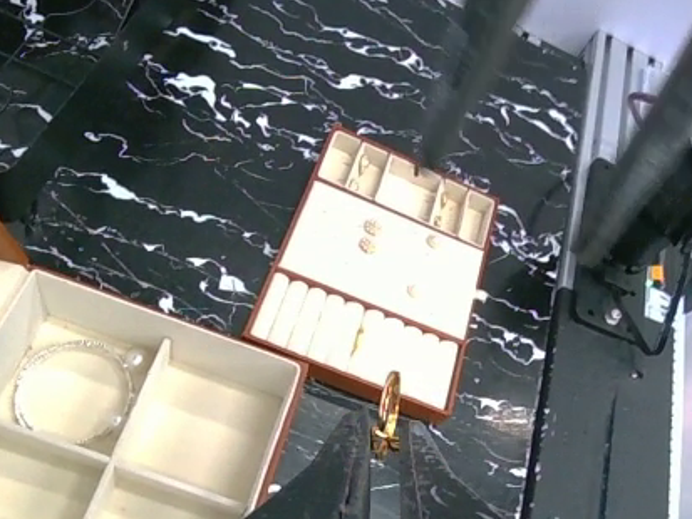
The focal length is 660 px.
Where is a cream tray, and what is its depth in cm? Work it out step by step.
Location: (371, 287)
Opposite edges: (287, 236), (469, 314)
Size in pixels = √((469 − 287)² + (314 − 236)²) = 198 px
True size ≈ 15.0 cm
Depth = focal length × true size ÷ size in pixels = 660 × 15.0 ÷ 198 = 50.0 cm
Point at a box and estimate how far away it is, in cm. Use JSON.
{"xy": [196, 404], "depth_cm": 42.8}
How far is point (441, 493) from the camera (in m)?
0.10
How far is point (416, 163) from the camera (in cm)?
55.7
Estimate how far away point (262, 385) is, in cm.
43.3
